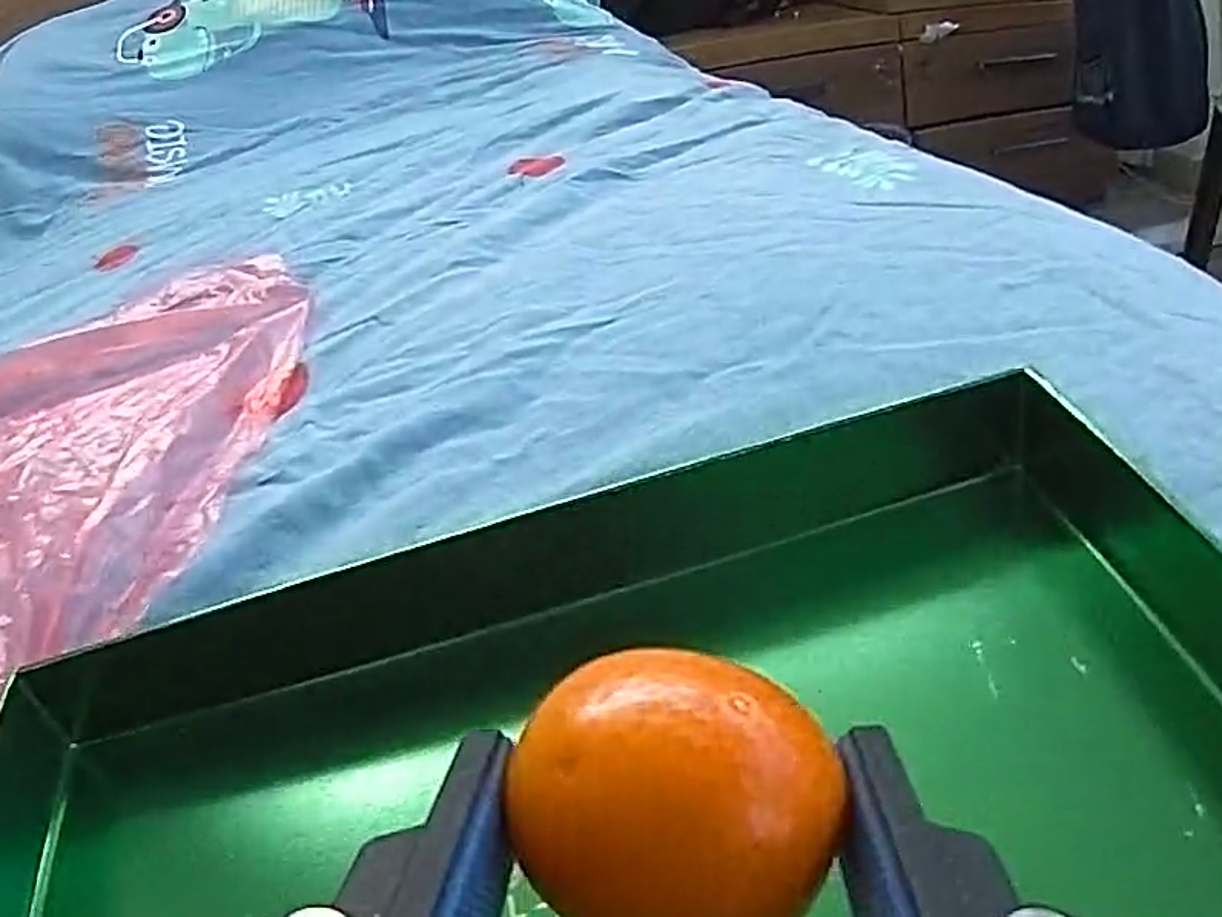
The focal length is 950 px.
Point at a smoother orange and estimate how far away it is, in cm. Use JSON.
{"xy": [670, 790], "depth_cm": 9.7}
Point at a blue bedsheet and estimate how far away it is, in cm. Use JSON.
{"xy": [585, 263], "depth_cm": 44.0}
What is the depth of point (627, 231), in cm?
47.2
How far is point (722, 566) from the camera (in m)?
0.248
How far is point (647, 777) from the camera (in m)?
0.098
